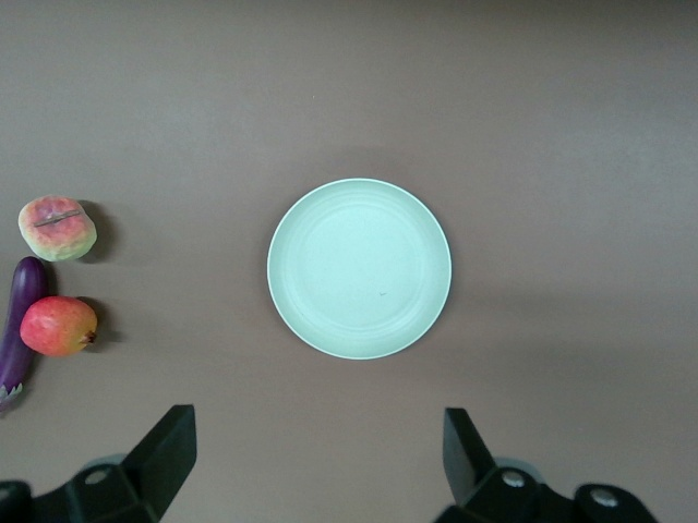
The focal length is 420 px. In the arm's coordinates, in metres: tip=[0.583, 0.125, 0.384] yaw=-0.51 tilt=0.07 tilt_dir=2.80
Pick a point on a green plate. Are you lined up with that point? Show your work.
Green plate: at (360, 268)
Going straight down, the gripper lands at: (359, 271)
Error right in the picture ≈ 0.001 m
Error up in the picture ≈ 0.004 m
Picture right, in the arm's axes = (cos(yaw), sin(yaw)) = (cos(-0.51), sin(-0.51)) = (0.873, -0.488)
Picture up, in the arm's axes = (-sin(yaw), cos(yaw)) = (0.488, 0.873)
Move = error right · picture right + error up · picture up = 0.001 · (0.873, -0.488) + 0.004 · (0.488, 0.873) = (0.003, 0.003) m
New position = tip + move = (0.583, 0.125) + (0.003, 0.003) = (0.586, 0.128) m
Length of the move = √(0.003² + 0.003²) = 0.004 m
Lined up (within 0.02 m)? 0.004 < 0.02, so yes
